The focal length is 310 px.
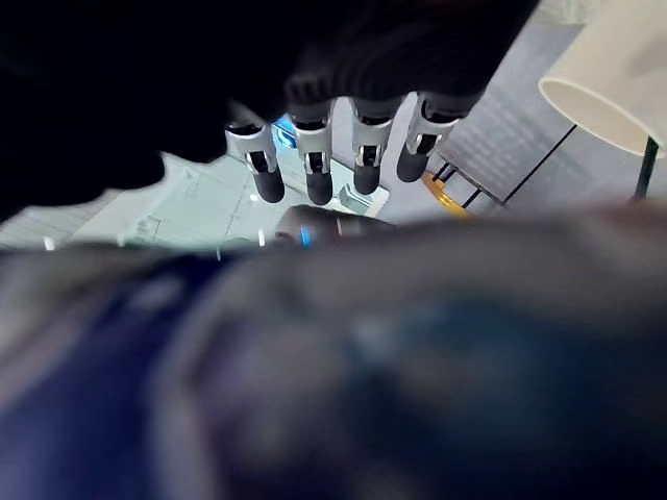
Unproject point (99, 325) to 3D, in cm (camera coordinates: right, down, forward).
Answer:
(-5.7, 1.6, 7.9)

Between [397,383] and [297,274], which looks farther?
[297,274]

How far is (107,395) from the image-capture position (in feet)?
0.216

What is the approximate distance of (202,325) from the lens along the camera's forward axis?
76 millimetres

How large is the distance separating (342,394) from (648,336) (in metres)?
0.063

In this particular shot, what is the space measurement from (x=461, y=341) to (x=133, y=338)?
0.075 m

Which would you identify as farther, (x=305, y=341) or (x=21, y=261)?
(x=21, y=261)

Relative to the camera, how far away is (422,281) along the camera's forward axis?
0.253 ft

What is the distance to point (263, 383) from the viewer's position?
0.214 ft

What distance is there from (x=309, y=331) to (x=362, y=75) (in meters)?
0.057

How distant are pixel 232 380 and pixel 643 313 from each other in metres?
0.088

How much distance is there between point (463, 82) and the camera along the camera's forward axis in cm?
7.2

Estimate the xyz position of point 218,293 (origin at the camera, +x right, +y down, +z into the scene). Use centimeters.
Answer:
(-2.8, 0.8, 8.3)

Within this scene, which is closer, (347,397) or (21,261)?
(347,397)

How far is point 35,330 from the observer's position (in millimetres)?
80

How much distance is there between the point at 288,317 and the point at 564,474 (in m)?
0.058

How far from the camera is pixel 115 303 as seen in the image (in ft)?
0.274

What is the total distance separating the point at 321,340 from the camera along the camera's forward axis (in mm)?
71

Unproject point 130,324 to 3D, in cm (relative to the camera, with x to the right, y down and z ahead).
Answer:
(-4.8, 1.6, 7.8)

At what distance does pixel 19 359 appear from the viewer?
75 mm
